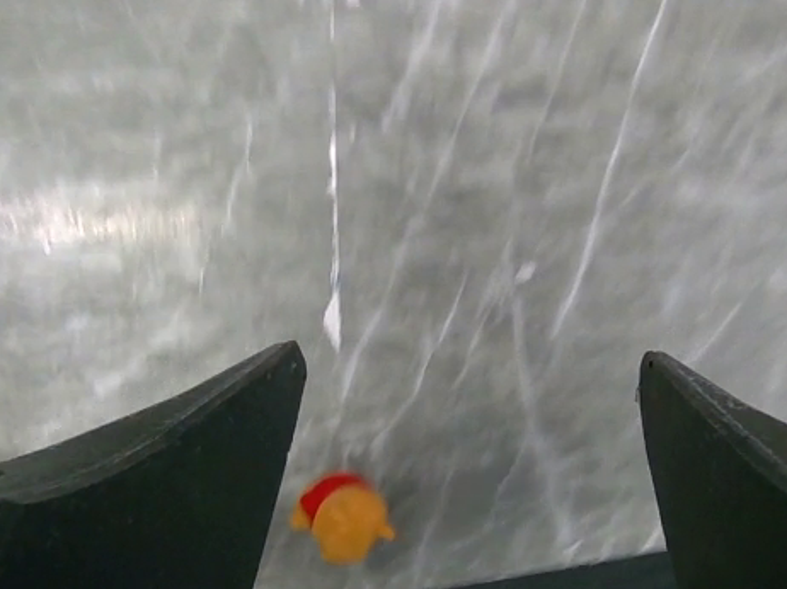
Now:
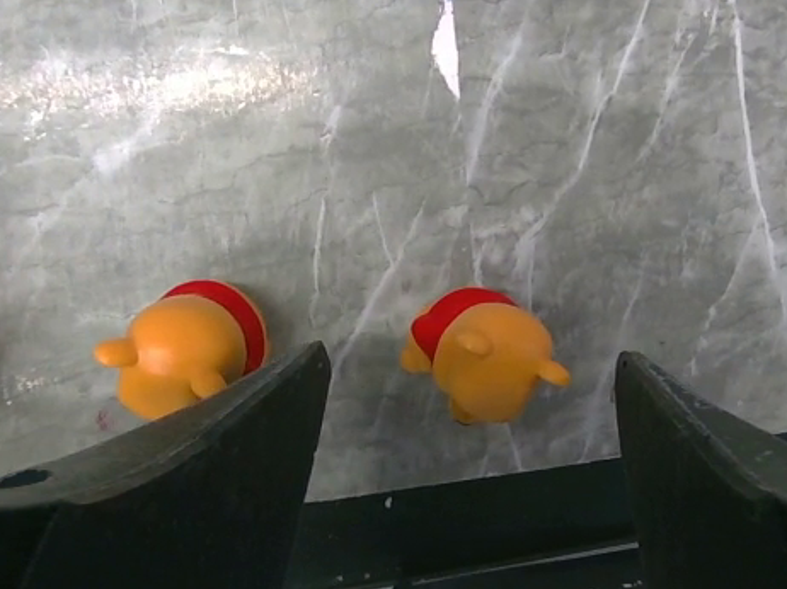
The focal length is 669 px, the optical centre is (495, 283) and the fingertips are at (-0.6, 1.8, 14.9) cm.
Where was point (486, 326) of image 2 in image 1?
[347, 498]
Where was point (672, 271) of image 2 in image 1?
[474, 459]
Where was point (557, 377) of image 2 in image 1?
[389, 536]
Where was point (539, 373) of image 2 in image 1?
[378, 533]
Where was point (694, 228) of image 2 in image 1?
[489, 430]
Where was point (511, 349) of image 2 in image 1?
[362, 514]
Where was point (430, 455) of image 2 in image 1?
out of view
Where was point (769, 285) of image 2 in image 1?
[538, 468]
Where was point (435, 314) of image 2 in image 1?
[316, 490]
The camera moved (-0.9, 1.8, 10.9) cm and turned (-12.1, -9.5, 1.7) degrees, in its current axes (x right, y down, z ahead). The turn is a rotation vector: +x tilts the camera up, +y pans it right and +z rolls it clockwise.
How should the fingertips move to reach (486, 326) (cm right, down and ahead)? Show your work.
In image 1: (347, 498)
Lens distortion: too large to triangulate
Depth ≈ 13.7 cm
Right of the camera = (x - centre x) * depth / focal length = (486 - 495) * 13.7 / 669 = -0.2 cm
Down from the camera = (y - centre y) * depth / focal length = (326 - 283) * 13.7 / 669 = 0.9 cm
From the fingertips = (right, down, depth) - fingertips = (-0.2, 0.9, 13.7) - (-0.6, 1.8, 14.9) = (0.4, -0.9, -1.2) cm
If I closed now, would that point be between the fingertips? maybe
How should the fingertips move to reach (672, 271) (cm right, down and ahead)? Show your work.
In image 1: (474, 459)
Lens distortion: small
Without the rotation = (474, 459) rotated by (12.1, 9.5, -1.7) degrees = (588, 313)
Disparity in x = 588 - 672 = -84 px
Pixels from centre = 588 - 495 = 93 px
Depth = (focal length * move right - pixels from centre * move ahead) / disparity = (669 * (-0.9) - 93 * 10.9) / (-84) = (-602.1 - 1013.7) / (-84) = -1615.8 / (-84) = 19.2 cm
Right of the camera = (x - centre x) * depth / focal length = (672 - 495) * 19.2 / 669 = 5.1 cm
Down from the camera = (y - centre y) * depth / focal length = (271 - 283) * 19.2 / 669 = -0.3 cm
From the fingertips = (right, down, depth) - fingertips = (5.1, -0.3, 19.2) - (-0.6, 1.8, 14.9) = (5.7, -2.1, 4.3) cm
If I closed now, would that point be between the fingertips? no
